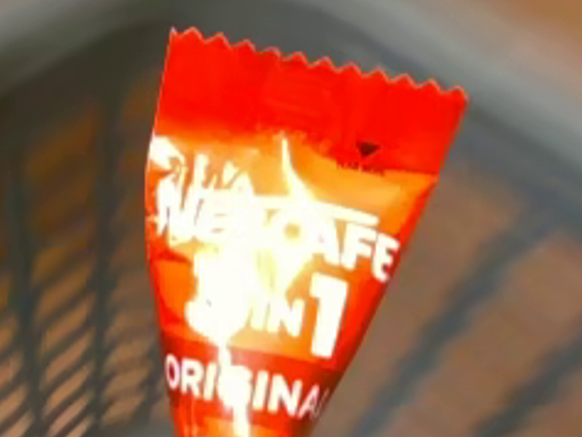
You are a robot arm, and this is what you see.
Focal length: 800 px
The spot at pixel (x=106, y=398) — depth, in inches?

approx. 14.3 in

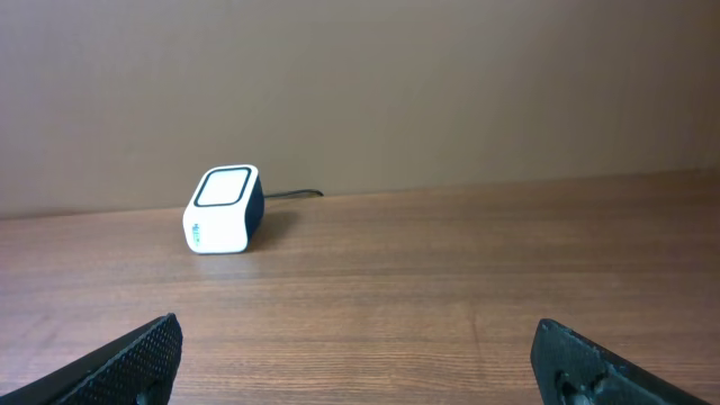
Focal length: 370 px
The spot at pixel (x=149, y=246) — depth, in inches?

approx. 21.6 in

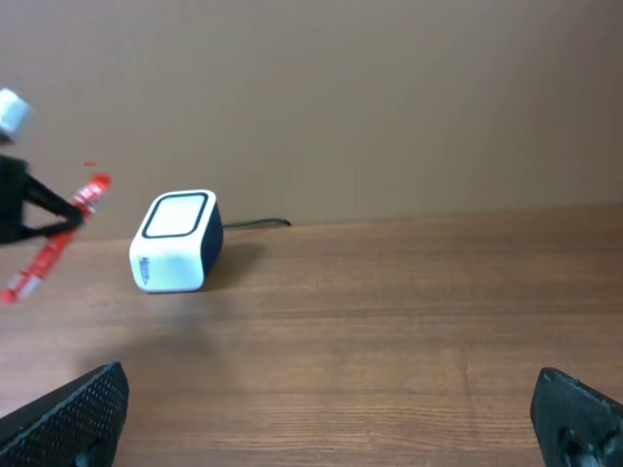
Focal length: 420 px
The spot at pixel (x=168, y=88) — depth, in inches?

approx. 22.9 in

